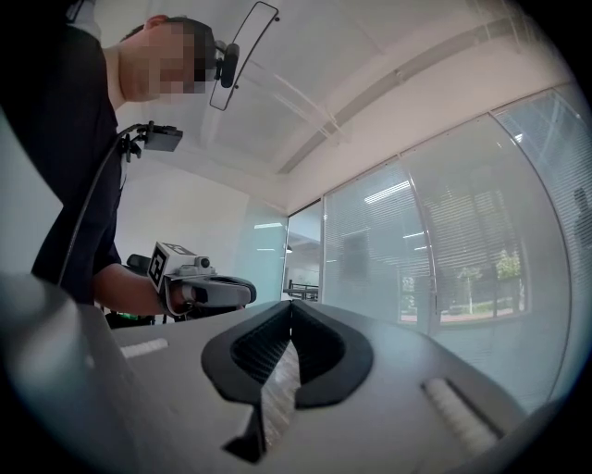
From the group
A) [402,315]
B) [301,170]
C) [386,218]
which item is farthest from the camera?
[301,170]

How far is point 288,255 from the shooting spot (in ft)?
7.19

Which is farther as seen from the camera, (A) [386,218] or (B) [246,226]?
(B) [246,226]

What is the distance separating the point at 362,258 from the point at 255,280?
4.375 feet

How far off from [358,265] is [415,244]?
0.49m

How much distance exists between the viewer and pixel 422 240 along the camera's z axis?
0.76 meters

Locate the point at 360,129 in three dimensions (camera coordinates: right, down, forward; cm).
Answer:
(85.6, -129.7, 144.4)

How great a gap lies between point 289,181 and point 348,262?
75.34 inches

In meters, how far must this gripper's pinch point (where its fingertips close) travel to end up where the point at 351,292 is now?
1.23

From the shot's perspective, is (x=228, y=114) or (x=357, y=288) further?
(x=228, y=114)

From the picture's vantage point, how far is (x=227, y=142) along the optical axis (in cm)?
195.3

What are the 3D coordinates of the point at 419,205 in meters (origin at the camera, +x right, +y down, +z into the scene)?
(0.936, -0.195, 0.819)

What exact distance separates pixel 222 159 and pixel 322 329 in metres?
2.47

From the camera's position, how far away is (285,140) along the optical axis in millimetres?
1986

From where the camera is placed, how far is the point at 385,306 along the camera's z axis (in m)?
0.85

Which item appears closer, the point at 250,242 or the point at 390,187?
the point at 390,187

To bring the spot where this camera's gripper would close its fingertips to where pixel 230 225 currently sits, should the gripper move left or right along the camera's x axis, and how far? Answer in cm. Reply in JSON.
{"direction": "left", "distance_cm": 79.4}

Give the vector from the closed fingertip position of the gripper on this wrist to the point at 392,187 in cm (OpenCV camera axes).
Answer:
(86.9, -43.3, 92.6)

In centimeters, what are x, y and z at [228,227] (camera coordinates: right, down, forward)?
(-82.8, -5.3, 169.8)

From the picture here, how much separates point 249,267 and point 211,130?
2.13m

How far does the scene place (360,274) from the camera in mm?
1104

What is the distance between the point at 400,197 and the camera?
95.8 cm

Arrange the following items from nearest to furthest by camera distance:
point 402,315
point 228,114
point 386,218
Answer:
point 402,315
point 386,218
point 228,114

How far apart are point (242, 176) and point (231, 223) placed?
835mm

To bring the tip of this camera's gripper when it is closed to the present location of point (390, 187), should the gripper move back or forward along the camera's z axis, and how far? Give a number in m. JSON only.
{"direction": "forward", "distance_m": 0.941}

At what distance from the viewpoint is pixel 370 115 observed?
133.7 centimetres

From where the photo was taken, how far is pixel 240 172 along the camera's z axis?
6.763 ft
